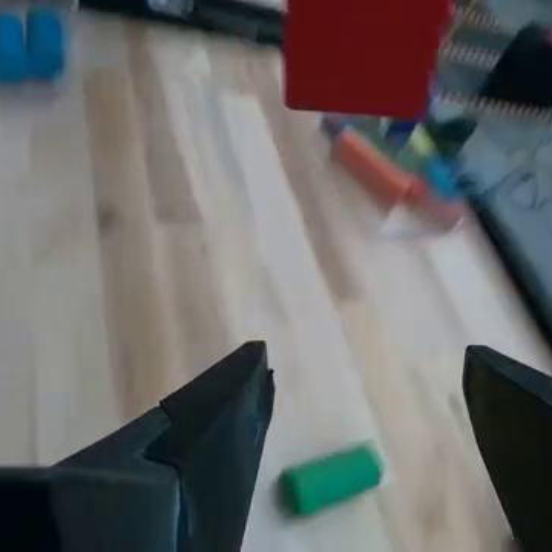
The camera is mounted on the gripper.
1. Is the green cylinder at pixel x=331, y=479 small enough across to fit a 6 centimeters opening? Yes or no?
Yes.
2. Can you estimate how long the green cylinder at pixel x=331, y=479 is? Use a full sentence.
The span of the green cylinder at pixel x=331, y=479 along its longest direction is 7.1 centimeters.
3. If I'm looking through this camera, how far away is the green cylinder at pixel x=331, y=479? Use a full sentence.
The distance between the lens and the green cylinder at pixel x=331, y=479 is 30.4 centimeters.
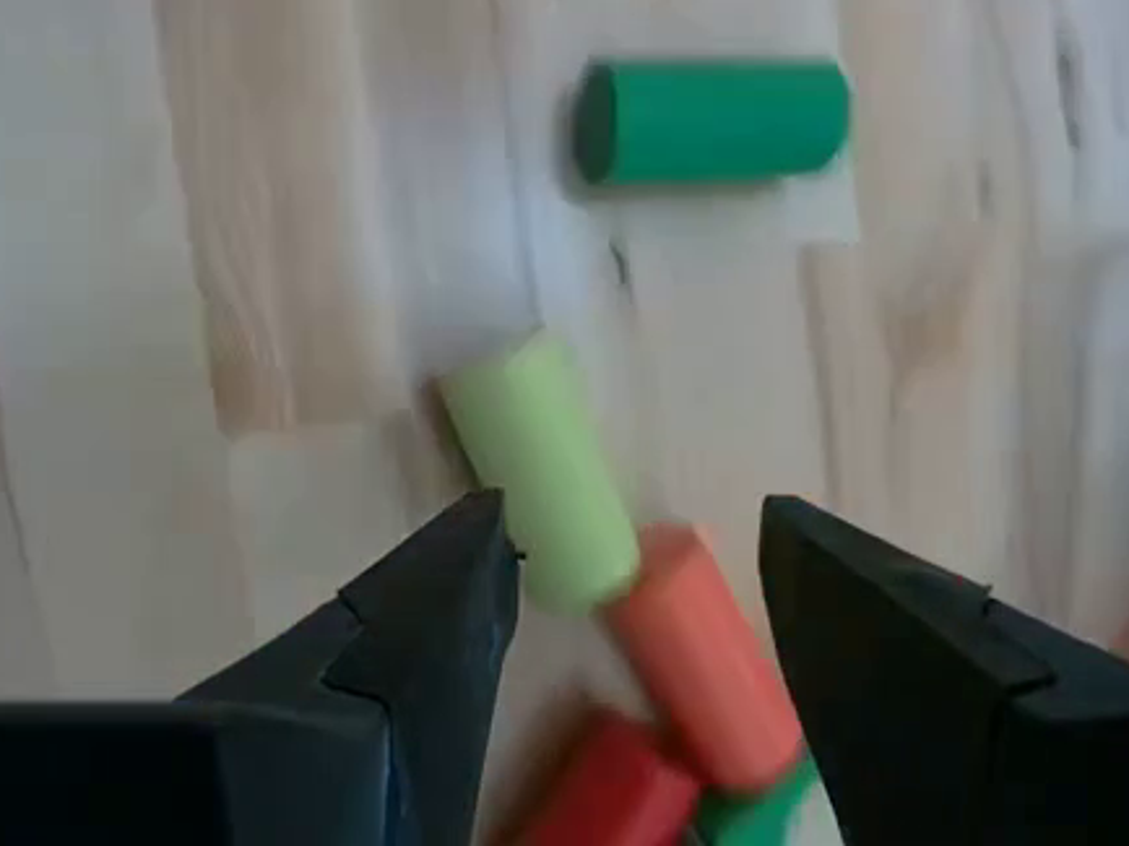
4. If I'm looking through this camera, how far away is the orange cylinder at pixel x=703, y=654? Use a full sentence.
The distance between the lens and the orange cylinder at pixel x=703, y=654 is 19.8 centimeters.
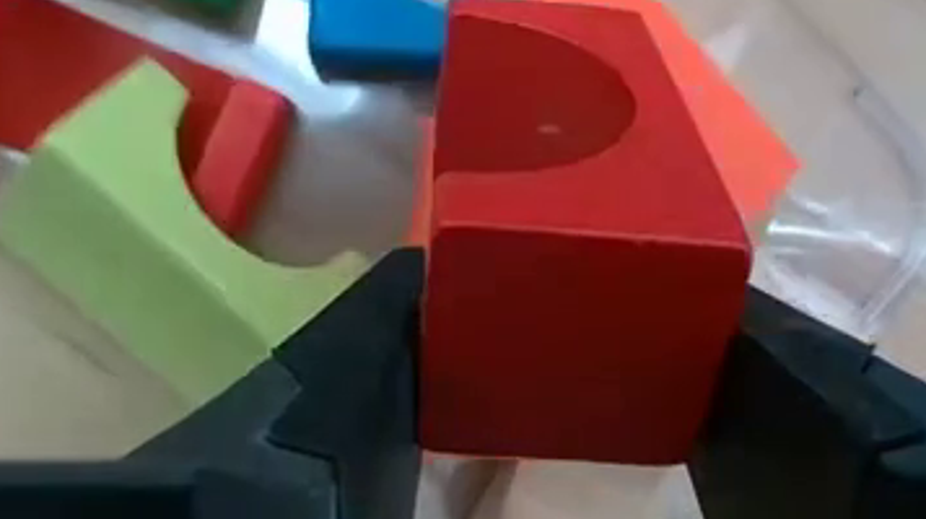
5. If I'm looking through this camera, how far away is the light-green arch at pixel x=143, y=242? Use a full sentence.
The distance between the lens and the light-green arch at pixel x=143, y=242 is 13.8 centimeters.
